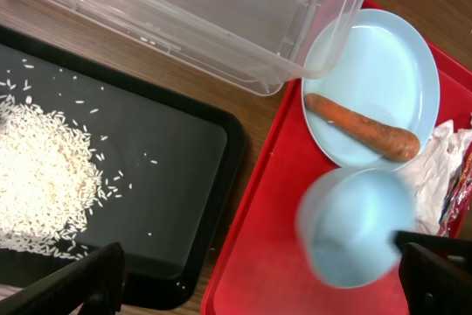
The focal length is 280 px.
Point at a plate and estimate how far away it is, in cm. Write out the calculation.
Pixel: (382, 81)
Endpoints: (328, 156), (424, 40)
Apparent span = √((424 − 328)² + (156 − 40)²) = 151 px
True span ≈ 17.9 cm
Distance = focal length × true span ÷ apparent span = 280 × 17.9 ÷ 151 = 33.2 cm
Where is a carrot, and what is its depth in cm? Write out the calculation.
Pixel: (390, 140)
Endpoints: (307, 108), (418, 152)
Apparent span = √((418 − 307)² + (152 − 108)²) = 119 px
True span ≈ 13.6 cm
Distance = focal length × true span ÷ apparent span = 280 × 13.6 ÷ 119 = 32.0 cm
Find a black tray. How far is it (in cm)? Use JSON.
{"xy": [158, 123], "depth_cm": 27.3}
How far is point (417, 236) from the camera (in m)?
0.262
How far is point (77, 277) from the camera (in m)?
0.072
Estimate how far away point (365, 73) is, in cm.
33.2
